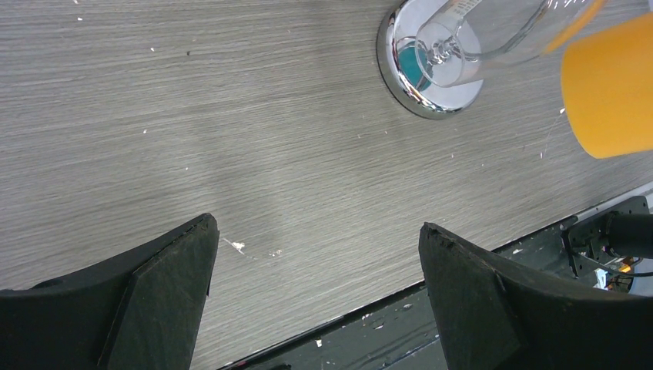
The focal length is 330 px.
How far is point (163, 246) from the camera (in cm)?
10.4
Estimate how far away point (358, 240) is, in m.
0.353
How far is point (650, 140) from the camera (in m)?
0.191
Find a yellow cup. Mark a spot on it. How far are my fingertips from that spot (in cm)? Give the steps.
Where the fingertips would meet: at (319, 227), depth: about 14.9 cm
Yellow cup: at (606, 73), depth: about 19.1 cm
Forward = object depth - fingertip depth = 19.1 - 14.9 = 4.2 cm
Right of the fingertips: about 16.6 cm
Down from the fingertips: about -8.4 cm
Straight-line distance = sqrt(forward^2 + right^2 + down^2) = sqrt(4.2^2 + 16.6^2 + (-8.4)^2) = 19.1 cm
